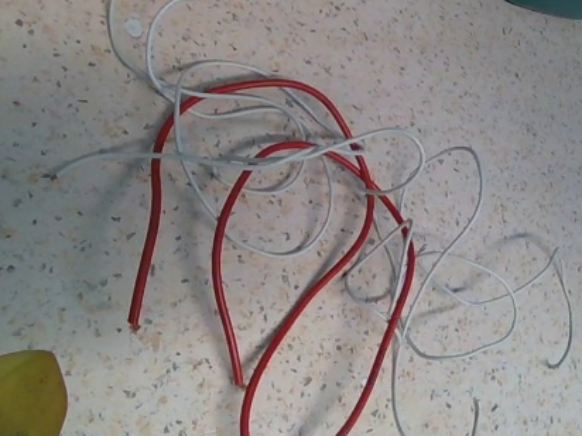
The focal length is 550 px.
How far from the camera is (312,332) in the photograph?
0.231 m

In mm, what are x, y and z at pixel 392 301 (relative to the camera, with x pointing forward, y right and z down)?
(255, 47, 38)

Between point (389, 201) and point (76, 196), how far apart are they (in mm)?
133

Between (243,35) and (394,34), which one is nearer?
(243,35)

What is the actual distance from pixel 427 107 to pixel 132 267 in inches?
7.18

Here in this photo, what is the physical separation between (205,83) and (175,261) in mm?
75

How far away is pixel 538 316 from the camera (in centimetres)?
31.4

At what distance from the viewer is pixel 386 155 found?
273 millimetres

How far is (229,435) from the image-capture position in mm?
204

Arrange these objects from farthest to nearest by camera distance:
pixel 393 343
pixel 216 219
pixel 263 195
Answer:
1. pixel 393 343
2. pixel 263 195
3. pixel 216 219

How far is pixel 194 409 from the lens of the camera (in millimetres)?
199

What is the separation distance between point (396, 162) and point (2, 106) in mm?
175

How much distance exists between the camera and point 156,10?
0.724 feet

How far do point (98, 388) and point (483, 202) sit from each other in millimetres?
220

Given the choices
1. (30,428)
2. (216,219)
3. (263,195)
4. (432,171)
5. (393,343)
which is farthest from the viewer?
(432,171)

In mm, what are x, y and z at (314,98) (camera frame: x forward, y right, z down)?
(256, 11, -56)

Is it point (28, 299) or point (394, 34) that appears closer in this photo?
point (28, 299)

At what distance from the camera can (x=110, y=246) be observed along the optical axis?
19.5 centimetres

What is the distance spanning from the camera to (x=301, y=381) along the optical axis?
224mm

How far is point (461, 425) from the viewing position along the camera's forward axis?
26.5 cm

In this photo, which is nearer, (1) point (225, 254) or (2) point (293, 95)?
(1) point (225, 254)

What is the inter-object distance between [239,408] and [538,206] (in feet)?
0.752

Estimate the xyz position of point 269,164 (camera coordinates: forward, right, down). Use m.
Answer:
(0.216, -0.008, -0.021)
